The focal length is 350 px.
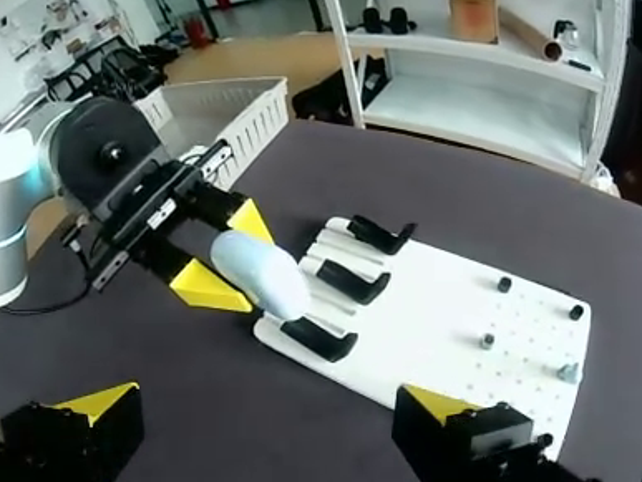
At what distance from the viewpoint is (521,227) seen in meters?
0.344

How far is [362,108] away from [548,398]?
1.656 m

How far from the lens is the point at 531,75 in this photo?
142.4cm

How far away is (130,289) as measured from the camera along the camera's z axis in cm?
38.7

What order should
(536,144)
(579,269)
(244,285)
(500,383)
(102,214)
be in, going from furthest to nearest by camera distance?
1. (536,144)
2. (579,269)
3. (500,383)
4. (102,214)
5. (244,285)

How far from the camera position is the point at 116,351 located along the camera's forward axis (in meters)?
0.330

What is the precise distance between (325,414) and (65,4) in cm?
476.2

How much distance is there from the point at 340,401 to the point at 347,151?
333mm

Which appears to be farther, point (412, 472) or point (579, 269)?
point (579, 269)

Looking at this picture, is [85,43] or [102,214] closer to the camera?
[102,214]

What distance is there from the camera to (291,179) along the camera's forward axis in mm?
461

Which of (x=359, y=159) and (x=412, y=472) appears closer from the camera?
(x=412, y=472)

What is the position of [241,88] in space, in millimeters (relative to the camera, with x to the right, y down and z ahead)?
(-133, -272, 568)

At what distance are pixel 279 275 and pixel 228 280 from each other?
0.035 metres

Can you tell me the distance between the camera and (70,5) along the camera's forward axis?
2634mm

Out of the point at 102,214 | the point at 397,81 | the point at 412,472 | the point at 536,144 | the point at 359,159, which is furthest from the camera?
the point at 397,81

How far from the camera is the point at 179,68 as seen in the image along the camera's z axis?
3442mm

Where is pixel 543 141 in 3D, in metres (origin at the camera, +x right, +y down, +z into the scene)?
(1.014, -0.463, 1.312)

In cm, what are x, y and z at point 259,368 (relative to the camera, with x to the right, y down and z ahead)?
(-5.4, 11.5, 29.8)

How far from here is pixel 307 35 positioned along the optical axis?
322.7 centimetres

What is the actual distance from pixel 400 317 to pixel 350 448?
12.0 centimetres

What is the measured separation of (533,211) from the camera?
355 mm

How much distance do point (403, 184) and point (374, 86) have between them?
5.168 ft
